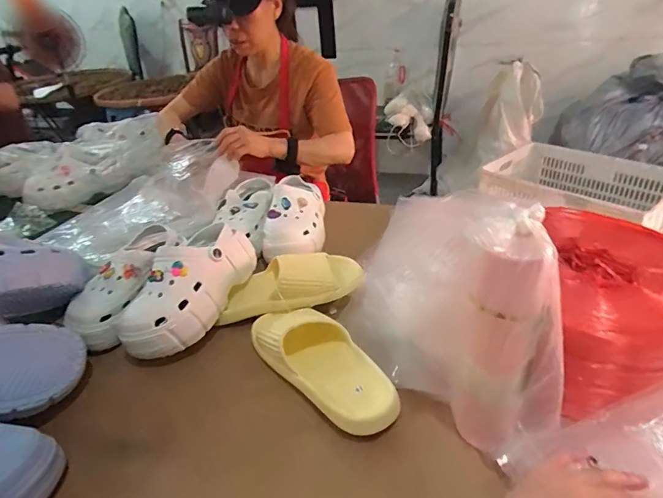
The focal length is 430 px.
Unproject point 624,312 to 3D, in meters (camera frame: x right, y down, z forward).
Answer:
(0.301, 0.065, 0.441)

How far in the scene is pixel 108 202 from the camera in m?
1.016

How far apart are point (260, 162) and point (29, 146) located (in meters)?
0.678

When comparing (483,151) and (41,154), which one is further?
(483,151)

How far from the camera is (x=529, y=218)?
0.365 m

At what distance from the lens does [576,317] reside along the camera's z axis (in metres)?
0.447

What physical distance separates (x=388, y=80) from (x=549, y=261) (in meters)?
2.033

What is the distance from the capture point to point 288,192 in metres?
0.835

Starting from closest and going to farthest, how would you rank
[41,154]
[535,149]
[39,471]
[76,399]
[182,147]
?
[39,471] < [76,399] < [182,147] < [41,154] < [535,149]

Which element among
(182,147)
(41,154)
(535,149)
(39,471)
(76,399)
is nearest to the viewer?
(39,471)

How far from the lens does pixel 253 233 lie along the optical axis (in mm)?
810

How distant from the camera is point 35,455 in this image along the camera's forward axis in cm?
44.6

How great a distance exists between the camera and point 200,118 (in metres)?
1.158

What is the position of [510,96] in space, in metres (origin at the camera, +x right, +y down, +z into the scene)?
(0.770, -0.656, 1.851)

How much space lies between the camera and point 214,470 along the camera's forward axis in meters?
0.497

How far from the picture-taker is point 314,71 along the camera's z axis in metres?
1.041

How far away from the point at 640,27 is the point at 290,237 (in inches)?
85.29

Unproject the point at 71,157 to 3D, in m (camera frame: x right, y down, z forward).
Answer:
(-0.681, -0.240, 1.124)

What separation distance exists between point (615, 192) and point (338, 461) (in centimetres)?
168.9

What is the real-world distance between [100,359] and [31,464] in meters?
0.209

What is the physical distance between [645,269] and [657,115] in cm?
158.3

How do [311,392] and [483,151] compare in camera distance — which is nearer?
[311,392]

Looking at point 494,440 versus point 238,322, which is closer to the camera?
point 494,440
